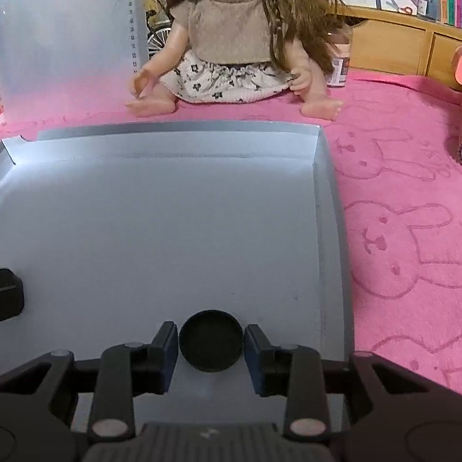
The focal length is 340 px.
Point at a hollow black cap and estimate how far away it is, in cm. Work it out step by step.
Position in the image: (211, 339)
Endpoints: (211, 309), (211, 372)
Span in pixels = 372 - 309 = 63 px
Real span ≈ 3.4 cm
Depth = focal length * real span / span in pixels = 340 * 3.4 / 63 = 18.3 cm
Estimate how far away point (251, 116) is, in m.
0.309
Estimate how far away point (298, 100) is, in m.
0.324
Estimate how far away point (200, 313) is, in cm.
18.0
